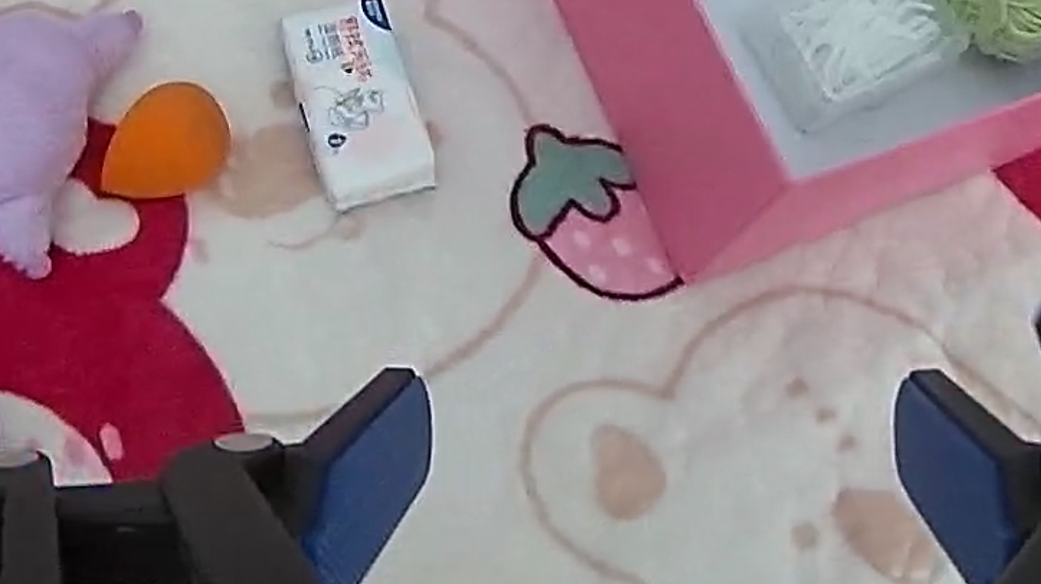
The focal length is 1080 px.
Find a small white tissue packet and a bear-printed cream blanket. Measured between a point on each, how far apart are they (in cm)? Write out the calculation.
Small white tissue packet: pixel (359, 112), depth ≈ 40.0 cm
Bear-printed cream blanket: pixel (385, 289), depth ≈ 39.3 cm
Difference across the image ≈ 6.7 cm
Depth difference = 40.0 − 39.3 = 0.7 cm
Distance = √(difference across the image² + depth difference²) = √(6.7² + 0.7²) = 6.7 cm
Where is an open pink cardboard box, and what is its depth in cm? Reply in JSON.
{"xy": [601, 2], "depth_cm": 41.7}
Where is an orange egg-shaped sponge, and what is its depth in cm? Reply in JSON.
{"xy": [169, 141], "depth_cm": 36.3}
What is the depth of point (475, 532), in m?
0.360
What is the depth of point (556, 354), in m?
0.398
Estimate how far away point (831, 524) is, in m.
0.394
